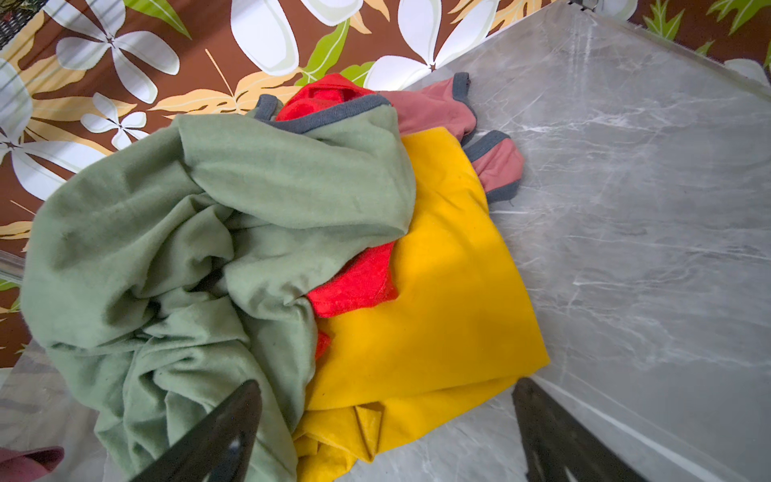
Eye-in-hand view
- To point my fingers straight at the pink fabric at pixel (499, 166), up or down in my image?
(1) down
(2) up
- (2) up
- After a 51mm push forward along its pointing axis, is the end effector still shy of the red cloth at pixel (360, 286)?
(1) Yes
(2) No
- (1) Yes
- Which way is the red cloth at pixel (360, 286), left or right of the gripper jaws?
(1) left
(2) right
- (1) left
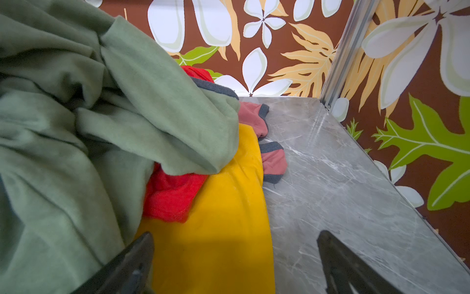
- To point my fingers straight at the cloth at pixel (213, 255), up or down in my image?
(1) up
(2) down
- (2) down
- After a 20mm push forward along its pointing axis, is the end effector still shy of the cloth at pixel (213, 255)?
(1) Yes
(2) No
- (1) Yes
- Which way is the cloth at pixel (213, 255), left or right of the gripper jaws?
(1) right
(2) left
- (2) left
